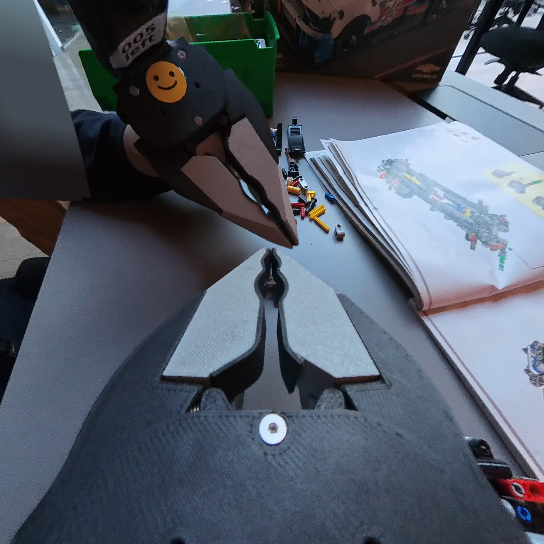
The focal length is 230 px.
So how far away from us is the spot at (x=533, y=438) in this picture, in centimeters? Return JSON.
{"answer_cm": 14.0}
From where this photo was taken, how far away is the spot at (x=223, y=369), in centimeters? Return JSON.
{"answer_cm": 6.6}
Depth of the spot at (x=213, y=306) from the viewer, in centimeters? Return JSON.
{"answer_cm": 8.9}
Which is nearer to the camera, would you say: the spot at (x=215, y=540) or the spot at (x=435, y=117)? Return JSON.
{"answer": "spot at (x=215, y=540)"}
How far off is the spot at (x=359, y=239) from whoever took this picture, in centimeters? Return JSON.
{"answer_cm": 24.2}
What is the direct line distance between the spot at (x=213, y=306) and the spot at (x=435, y=117), in centimeters? Return JSON.
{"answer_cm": 51.1}
